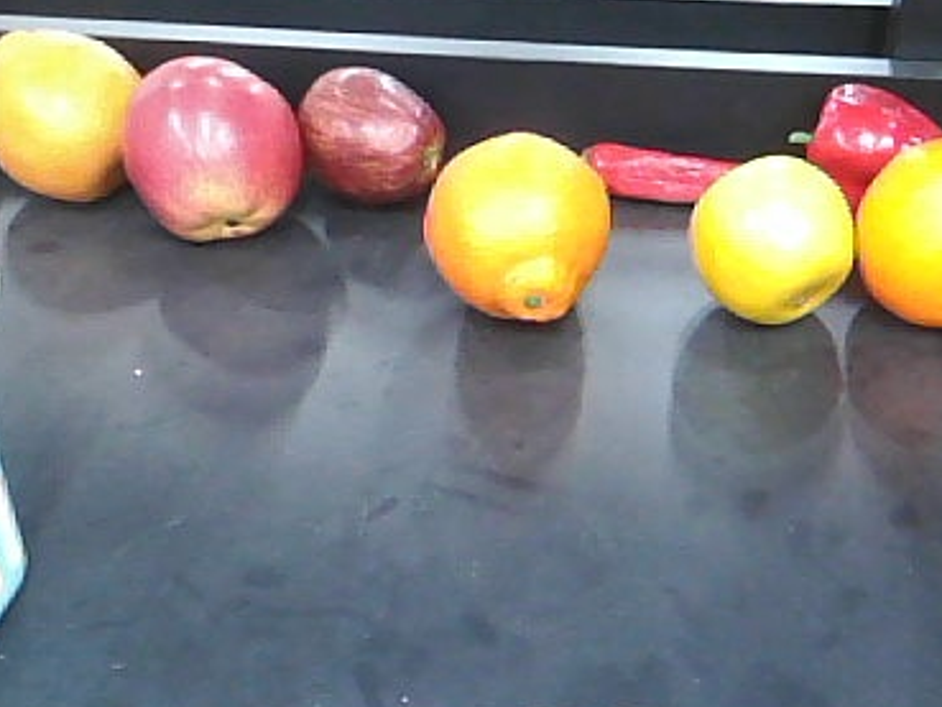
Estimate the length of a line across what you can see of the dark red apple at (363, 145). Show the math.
True span ≈ 7.1 cm
Opposite edges: (341, 191), (397, 79)
Span in the image = √((397 - 341)² + (191 - 79)²) = 125 px
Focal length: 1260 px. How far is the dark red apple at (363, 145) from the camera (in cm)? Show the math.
Depth = focal length · true span / span in the image = 1260 · 7.1 / 125 = 71.6 cm
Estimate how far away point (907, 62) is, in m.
0.768
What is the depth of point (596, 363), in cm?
64.2
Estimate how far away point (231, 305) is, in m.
0.672
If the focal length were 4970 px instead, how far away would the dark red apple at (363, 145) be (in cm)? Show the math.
Depth = focal length · true span / span in the image = 4970 · 7.1 / 125 = 282.3 cm
